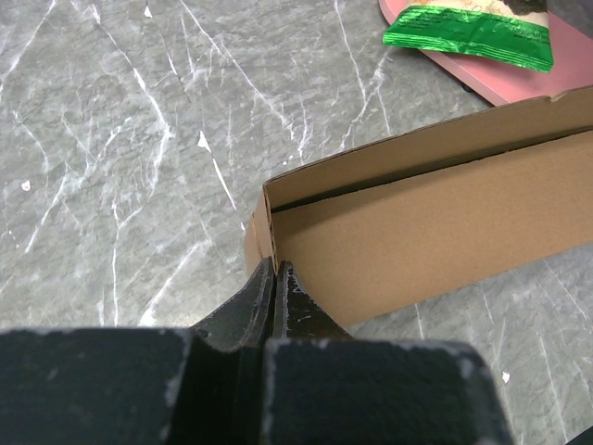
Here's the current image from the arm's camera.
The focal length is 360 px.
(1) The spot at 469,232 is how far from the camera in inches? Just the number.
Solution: 7.4
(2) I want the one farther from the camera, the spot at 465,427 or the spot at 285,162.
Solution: spot at 285,162
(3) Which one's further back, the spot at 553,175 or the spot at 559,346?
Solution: spot at 559,346
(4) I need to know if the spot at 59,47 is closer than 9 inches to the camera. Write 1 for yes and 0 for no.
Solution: 0
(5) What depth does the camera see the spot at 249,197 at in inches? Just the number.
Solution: 14.8
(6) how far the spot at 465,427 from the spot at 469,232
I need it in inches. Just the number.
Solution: 7.0
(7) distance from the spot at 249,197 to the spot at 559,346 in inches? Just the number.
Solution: 13.7
